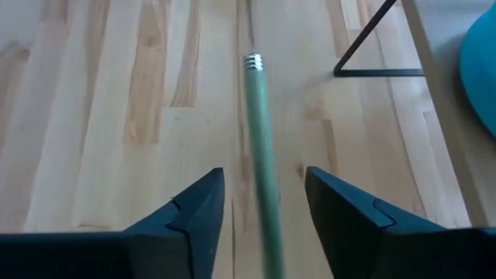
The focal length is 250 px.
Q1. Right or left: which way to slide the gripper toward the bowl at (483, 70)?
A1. right

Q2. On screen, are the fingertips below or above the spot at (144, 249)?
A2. above

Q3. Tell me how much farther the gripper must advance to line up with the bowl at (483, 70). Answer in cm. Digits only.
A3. 6.6

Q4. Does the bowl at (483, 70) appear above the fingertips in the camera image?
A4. yes

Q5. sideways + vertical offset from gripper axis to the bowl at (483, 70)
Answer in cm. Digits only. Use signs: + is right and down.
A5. [13.7, -4.0]

